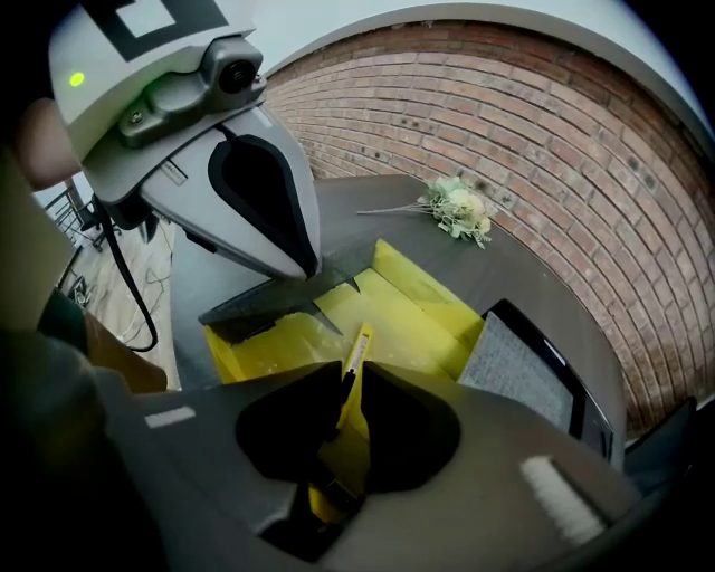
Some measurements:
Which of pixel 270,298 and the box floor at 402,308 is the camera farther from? The box floor at 402,308 lies farther out.
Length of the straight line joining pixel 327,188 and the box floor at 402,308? About 14.7 inches.
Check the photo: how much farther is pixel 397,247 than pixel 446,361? That's about 5.0 inches.
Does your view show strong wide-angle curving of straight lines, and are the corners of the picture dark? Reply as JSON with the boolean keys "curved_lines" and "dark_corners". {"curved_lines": true, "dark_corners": true}
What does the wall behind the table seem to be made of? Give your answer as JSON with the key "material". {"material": "brick"}
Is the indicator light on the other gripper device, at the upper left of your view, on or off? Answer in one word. On
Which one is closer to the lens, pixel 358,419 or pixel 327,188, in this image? That's pixel 358,419.
